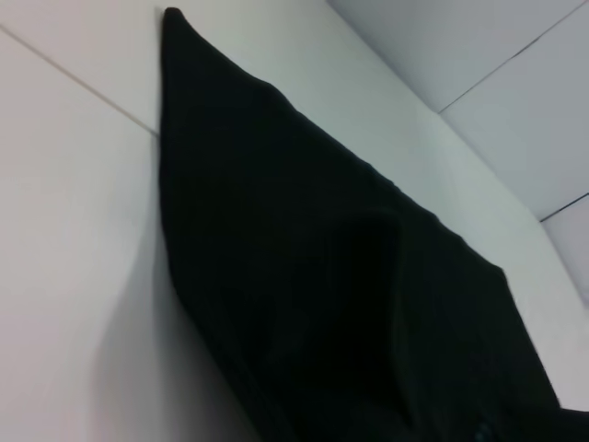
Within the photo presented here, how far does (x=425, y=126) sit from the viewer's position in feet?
2.834

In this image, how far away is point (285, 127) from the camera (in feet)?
1.452

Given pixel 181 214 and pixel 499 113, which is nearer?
pixel 181 214

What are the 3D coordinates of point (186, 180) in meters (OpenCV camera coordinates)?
(-0.057, -0.024, 0.313)

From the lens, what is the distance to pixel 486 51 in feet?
2.994

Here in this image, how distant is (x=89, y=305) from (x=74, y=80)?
13.3 centimetres

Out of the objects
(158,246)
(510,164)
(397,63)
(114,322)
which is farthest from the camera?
(510,164)

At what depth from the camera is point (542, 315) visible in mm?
767

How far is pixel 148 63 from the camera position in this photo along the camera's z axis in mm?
363

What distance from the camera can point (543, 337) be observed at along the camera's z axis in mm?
710

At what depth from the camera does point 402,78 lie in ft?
3.046

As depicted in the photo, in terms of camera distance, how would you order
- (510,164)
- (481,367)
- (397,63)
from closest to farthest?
(481,367), (397,63), (510,164)

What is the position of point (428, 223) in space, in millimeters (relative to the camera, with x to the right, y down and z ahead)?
(147, -1, 590)

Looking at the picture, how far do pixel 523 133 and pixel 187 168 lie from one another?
87.5 centimetres

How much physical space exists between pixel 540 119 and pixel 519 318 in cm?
51.3

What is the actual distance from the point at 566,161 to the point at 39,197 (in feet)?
3.493

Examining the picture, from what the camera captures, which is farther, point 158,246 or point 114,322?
point 158,246

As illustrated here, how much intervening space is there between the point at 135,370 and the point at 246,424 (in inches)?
2.34

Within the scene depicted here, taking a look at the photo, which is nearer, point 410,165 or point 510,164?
point 410,165

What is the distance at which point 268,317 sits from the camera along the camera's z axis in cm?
29.3

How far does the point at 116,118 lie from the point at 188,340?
131mm

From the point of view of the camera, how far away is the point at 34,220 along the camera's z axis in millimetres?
229

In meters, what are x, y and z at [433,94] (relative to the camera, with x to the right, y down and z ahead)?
(0.248, -0.222, 0.961)
